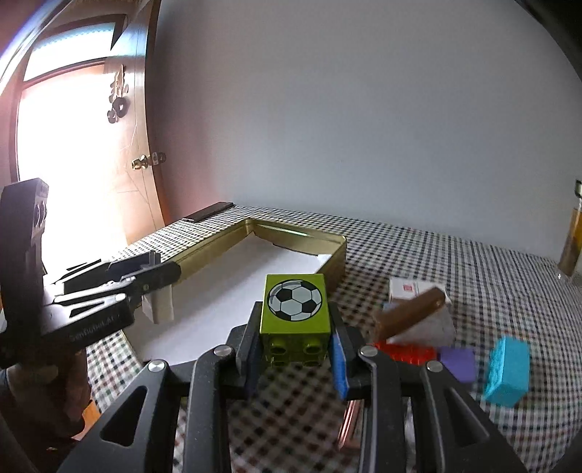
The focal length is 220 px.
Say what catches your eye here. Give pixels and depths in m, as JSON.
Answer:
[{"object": "lime-green toy brick", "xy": [295, 309], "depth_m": 0.100}]

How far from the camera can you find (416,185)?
1.359ft

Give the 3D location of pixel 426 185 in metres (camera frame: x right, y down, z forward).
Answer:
(0.284, -0.139, 0.401)

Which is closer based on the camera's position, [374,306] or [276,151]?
[374,306]

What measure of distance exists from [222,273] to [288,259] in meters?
0.10

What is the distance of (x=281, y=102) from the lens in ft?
1.61

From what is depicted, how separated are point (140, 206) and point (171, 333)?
98.9 cm

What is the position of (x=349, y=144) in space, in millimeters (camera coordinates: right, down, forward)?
(129, -240, 457)

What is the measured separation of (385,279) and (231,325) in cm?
21.3

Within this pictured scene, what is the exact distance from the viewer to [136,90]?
0.59 metres

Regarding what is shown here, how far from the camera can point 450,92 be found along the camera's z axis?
0.28 metres

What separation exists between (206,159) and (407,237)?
0.70 meters

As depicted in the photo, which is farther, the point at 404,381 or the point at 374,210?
the point at 374,210

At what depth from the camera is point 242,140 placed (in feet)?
2.00

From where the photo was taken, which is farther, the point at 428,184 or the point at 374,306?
the point at 428,184

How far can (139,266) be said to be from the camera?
17.1cm

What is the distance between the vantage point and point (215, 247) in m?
0.35

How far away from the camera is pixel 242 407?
0.15 m
